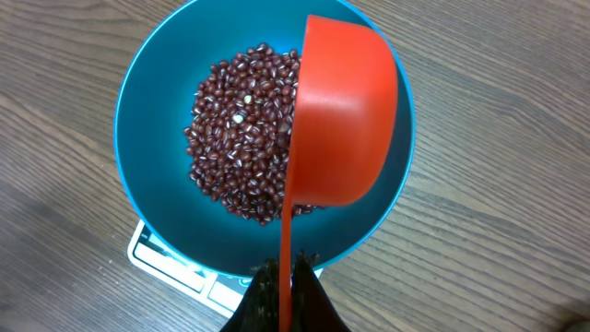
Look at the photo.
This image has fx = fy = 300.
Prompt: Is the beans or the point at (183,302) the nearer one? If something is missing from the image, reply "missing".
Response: the beans

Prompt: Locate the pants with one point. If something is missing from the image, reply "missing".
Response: missing

